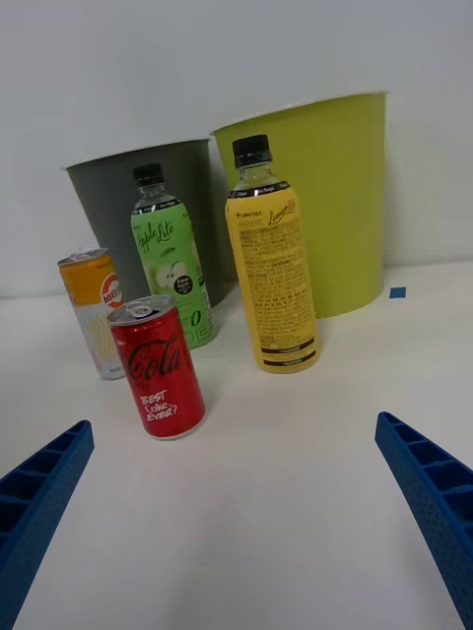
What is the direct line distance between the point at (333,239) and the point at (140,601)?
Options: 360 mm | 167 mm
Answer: 360 mm
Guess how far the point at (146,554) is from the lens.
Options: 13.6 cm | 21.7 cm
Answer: 21.7 cm
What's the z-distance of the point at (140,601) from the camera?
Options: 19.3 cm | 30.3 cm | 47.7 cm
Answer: 19.3 cm
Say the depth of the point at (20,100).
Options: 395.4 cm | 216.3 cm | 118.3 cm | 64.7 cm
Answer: 64.7 cm
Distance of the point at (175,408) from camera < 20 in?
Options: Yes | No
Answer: Yes
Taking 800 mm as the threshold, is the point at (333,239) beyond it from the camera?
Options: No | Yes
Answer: No
